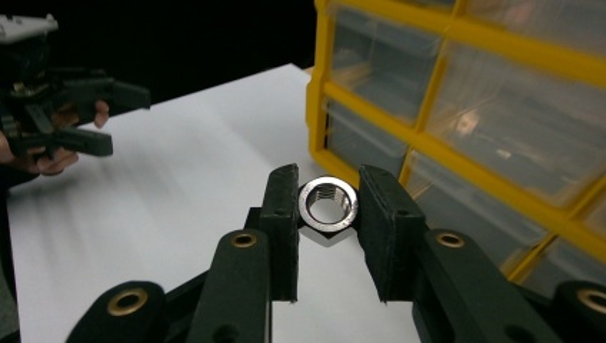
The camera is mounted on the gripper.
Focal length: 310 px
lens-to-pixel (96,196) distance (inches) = 14.6
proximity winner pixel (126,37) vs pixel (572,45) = pixel (572,45)
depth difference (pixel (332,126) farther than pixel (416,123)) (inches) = 4.2
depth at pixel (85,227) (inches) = 13.3
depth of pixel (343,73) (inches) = 12.5
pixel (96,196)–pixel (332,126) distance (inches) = 11.6
